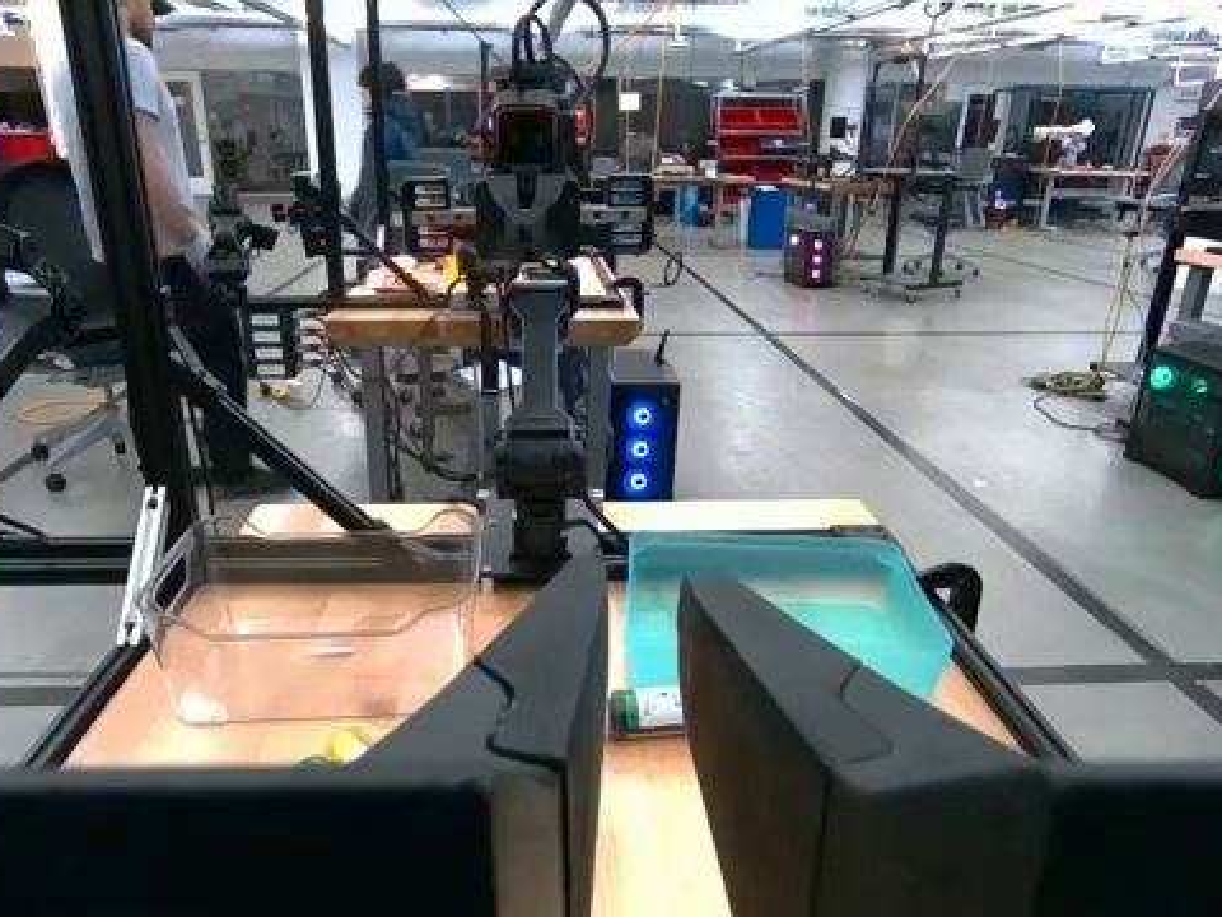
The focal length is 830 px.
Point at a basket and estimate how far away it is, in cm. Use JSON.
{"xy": [266, 640], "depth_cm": 61.6}
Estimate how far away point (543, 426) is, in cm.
81.4
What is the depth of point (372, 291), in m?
2.255
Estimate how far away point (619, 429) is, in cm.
279.4
